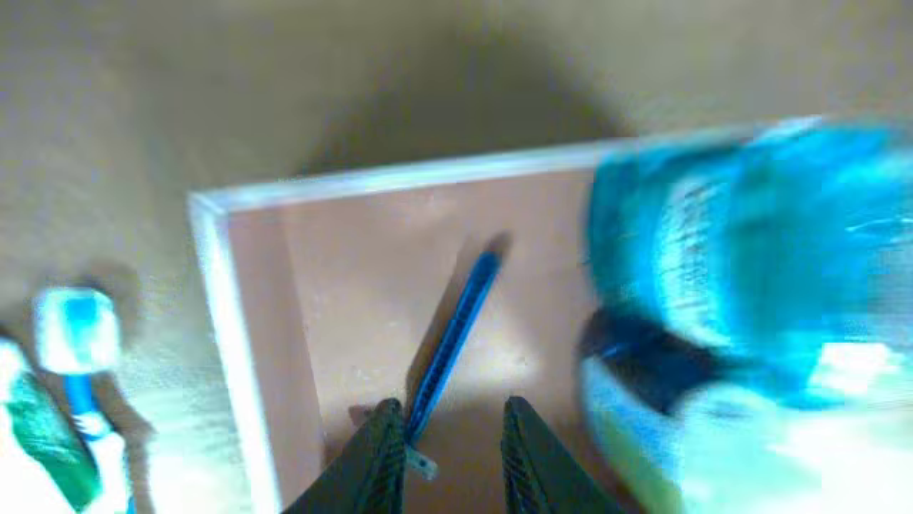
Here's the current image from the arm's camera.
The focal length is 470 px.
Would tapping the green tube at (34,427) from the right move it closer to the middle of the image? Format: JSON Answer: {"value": "no"}
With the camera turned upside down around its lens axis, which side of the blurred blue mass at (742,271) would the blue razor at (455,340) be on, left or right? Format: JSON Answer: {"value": "right"}
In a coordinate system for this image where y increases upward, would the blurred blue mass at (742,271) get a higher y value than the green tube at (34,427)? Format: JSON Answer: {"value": "yes"}
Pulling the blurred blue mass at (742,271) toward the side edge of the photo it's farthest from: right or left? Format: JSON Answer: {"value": "left"}
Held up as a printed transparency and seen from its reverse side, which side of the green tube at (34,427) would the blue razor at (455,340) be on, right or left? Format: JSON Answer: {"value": "left"}
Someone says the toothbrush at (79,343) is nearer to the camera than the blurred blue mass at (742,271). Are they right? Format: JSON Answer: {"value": "no"}
